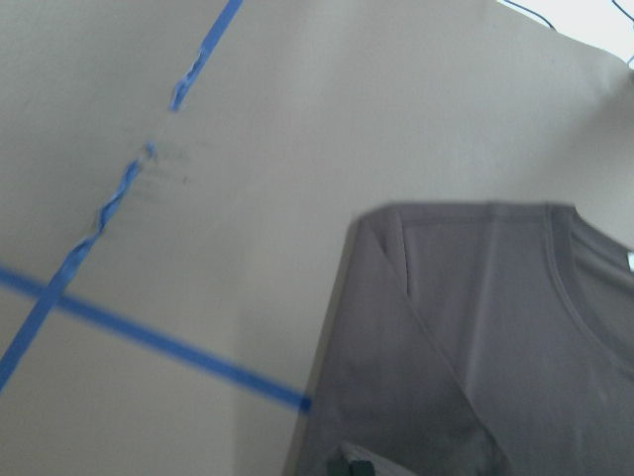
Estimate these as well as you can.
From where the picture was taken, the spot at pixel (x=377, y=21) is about 40.3 centimetres away.
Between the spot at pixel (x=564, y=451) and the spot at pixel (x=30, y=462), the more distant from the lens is the spot at pixel (x=564, y=451).
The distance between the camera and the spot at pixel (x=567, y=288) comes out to 35.7 centimetres.
